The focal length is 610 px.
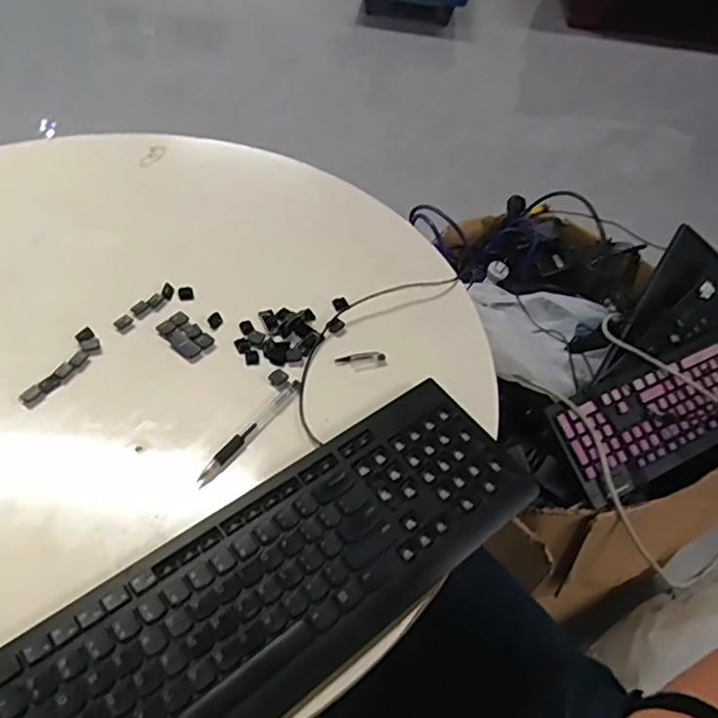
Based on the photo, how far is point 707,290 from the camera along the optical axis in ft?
3.461

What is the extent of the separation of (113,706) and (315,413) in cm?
27.6

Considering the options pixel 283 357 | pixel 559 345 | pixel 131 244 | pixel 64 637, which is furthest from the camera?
pixel 559 345

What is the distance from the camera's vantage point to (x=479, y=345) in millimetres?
655

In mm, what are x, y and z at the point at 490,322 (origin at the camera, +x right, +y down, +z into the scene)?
(181, -51, 848)

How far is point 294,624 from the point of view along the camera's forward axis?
429mm

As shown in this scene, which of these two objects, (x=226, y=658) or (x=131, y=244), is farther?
(x=131, y=244)

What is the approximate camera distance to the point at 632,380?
2.905 feet

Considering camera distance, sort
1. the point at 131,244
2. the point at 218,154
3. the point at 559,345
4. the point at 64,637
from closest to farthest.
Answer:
the point at 64,637
the point at 131,244
the point at 218,154
the point at 559,345

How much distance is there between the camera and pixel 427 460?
21.14 inches

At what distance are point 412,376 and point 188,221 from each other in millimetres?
340

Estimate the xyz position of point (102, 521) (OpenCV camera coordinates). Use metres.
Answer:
(-0.200, 0.127, 0.479)

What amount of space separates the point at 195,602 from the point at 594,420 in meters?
0.613

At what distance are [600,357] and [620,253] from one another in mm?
309

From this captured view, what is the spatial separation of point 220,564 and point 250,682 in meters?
0.082

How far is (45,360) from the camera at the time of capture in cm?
59.4

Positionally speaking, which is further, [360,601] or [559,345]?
[559,345]

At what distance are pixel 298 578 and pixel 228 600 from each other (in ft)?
0.169

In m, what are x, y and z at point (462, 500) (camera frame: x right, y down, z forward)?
(0.088, 0.121, 0.521)

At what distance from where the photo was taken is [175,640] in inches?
16.30

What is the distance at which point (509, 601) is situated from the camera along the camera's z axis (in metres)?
0.637

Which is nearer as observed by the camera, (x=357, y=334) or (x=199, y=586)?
(x=199, y=586)

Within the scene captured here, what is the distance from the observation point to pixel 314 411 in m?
0.573
